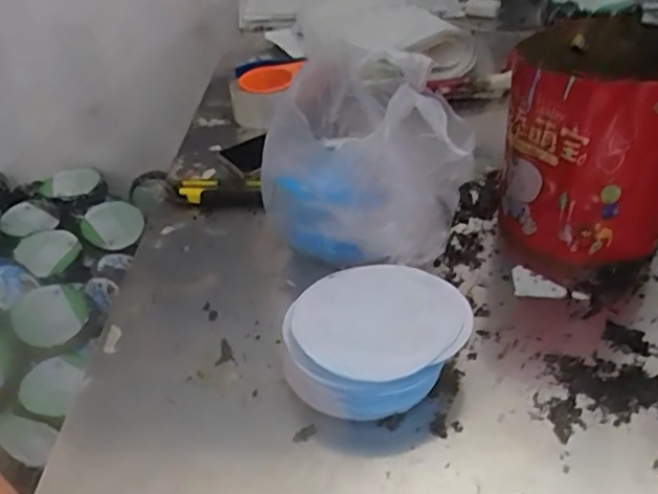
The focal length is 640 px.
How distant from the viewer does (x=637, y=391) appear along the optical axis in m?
0.485

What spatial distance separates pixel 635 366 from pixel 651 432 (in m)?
0.062

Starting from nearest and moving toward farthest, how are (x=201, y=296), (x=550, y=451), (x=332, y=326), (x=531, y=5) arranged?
1. (x=550, y=451)
2. (x=332, y=326)
3. (x=201, y=296)
4. (x=531, y=5)

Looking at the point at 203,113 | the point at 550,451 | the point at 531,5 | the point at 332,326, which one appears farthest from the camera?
the point at 531,5

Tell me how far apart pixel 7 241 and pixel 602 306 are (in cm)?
148.2

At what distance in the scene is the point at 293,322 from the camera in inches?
19.43

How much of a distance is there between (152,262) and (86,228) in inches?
40.04

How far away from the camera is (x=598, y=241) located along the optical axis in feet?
1.935

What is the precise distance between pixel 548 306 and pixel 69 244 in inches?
51.10

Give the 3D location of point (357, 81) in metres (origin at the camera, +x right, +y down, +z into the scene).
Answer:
(0.026, -0.154, 0.598)

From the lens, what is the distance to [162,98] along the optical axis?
1688mm

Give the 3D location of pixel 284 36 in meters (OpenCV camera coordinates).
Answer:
(-0.080, -0.377, 1.151)

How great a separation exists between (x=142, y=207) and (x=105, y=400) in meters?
1.257

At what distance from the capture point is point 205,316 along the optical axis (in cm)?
57.5

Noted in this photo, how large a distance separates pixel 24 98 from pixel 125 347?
128.2cm

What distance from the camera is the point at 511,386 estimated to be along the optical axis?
499 mm

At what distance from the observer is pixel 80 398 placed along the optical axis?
1.610 ft

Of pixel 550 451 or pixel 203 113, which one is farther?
pixel 203 113

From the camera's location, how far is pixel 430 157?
52.0 centimetres

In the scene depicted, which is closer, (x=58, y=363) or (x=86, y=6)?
(x=58, y=363)

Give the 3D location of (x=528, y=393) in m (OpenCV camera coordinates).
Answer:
(0.153, 0.112, 0.493)

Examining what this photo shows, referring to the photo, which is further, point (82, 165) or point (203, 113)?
point (82, 165)

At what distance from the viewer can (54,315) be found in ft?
4.540
